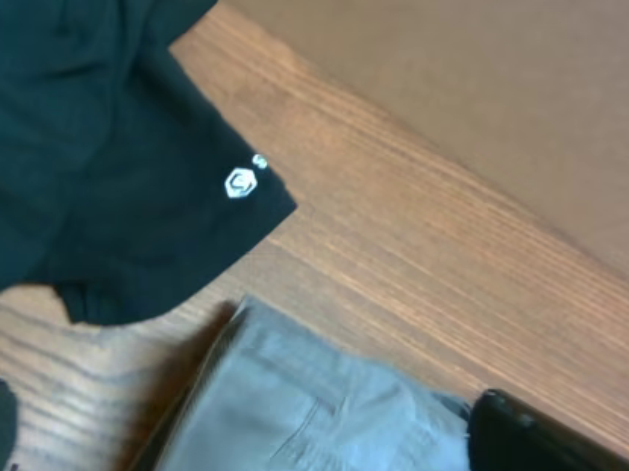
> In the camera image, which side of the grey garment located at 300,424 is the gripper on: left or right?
left
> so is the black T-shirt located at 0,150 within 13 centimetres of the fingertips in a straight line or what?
no
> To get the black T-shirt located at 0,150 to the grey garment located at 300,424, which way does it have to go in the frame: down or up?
down
